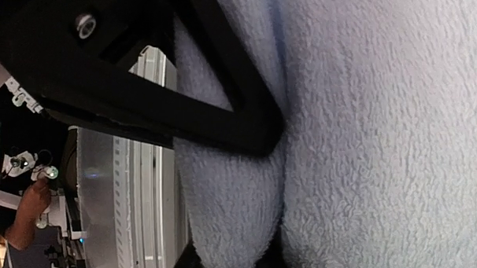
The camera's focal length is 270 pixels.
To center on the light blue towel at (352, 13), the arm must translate right.
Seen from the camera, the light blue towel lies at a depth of 0.065 m.
